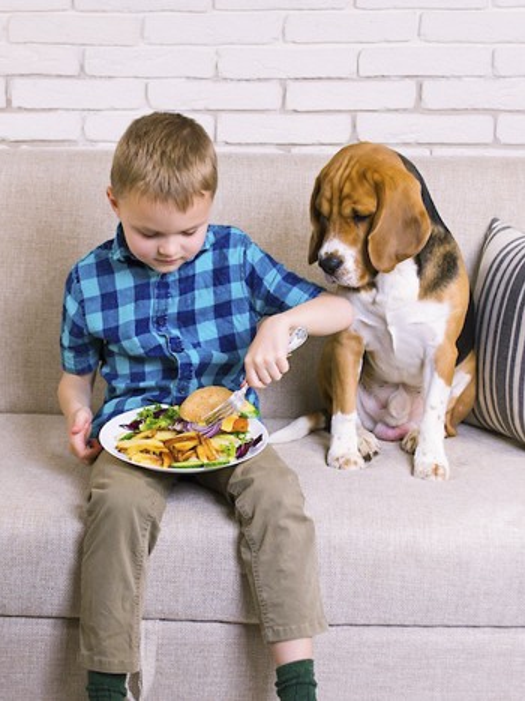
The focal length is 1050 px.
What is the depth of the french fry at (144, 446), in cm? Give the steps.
Edge pixels: (116, 446), (164, 444)
True size ≈ 8.7 cm
Size in pixels = sqrt((164 - 116)^2 + (446 - 444)^2) = 48 px
Distance = focal length * true size / size in pixels = 1050 * 8.7 / 48 = 190.3 cm
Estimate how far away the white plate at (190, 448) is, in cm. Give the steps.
Edge pixels: (98, 435), (266, 446)
True size ≈ 31.2 cm
Size in pixels = sqrt((266 - 98)^2 + (446 - 435)^2) = 168 px
Distance = focal length * true size / size in pixels = 1050 * 31.2 / 168 = 195.0 cm
